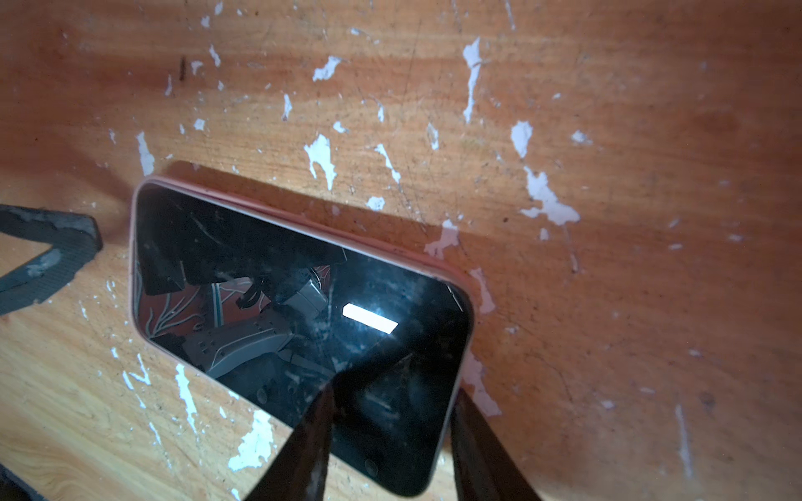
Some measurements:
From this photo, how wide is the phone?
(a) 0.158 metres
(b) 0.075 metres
(b)
